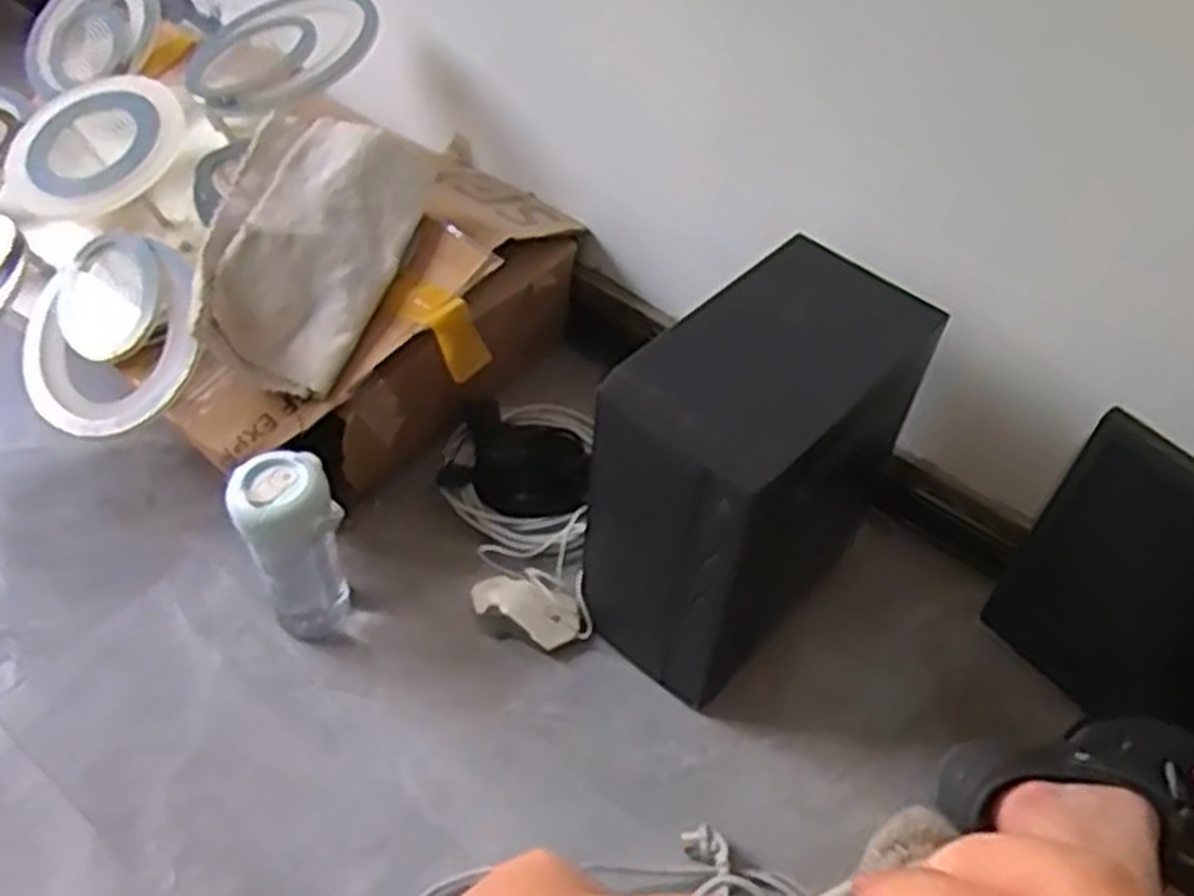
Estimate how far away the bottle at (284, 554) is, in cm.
97.7
